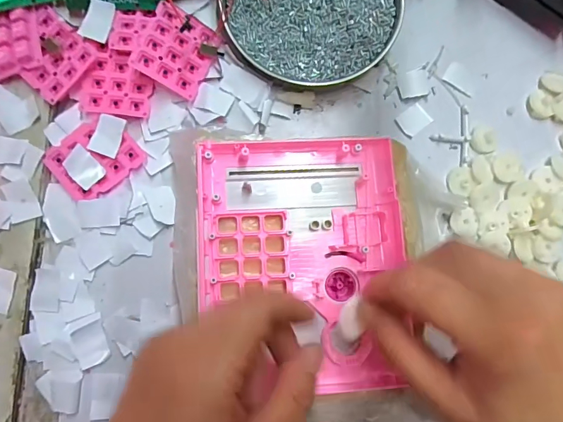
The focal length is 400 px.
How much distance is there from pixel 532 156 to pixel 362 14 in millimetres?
175

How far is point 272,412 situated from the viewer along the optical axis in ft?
0.571

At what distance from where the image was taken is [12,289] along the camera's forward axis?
27.5cm

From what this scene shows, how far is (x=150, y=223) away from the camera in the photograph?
292 mm

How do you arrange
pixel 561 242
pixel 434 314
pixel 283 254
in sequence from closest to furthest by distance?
pixel 434 314
pixel 283 254
pixel 561 242

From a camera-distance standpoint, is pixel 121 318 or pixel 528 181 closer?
pixel 121 318

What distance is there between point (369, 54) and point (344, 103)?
0.040 m

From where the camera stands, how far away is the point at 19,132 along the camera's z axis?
0.952 ft

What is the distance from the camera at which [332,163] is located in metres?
0.283

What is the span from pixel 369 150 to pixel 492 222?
0.114m

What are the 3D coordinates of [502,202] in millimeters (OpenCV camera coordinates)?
(171, -7, 313)

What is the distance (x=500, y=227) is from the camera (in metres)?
0.306

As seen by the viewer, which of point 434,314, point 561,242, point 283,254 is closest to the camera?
point 434,314

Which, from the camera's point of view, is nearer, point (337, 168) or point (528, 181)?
point (337, 168)

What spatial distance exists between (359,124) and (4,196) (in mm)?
266

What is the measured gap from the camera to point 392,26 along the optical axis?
305 mm

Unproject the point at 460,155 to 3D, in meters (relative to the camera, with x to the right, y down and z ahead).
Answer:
(0.141, -0.044, 0.318)

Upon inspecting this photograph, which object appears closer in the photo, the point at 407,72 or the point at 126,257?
the point at 126,257

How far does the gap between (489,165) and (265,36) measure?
0.660ft

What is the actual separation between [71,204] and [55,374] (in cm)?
11.8

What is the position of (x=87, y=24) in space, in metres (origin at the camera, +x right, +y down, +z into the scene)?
(-0.142, -0.137, 0.292)

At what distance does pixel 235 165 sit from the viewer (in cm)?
27.5

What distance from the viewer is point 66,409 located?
0.276 metres
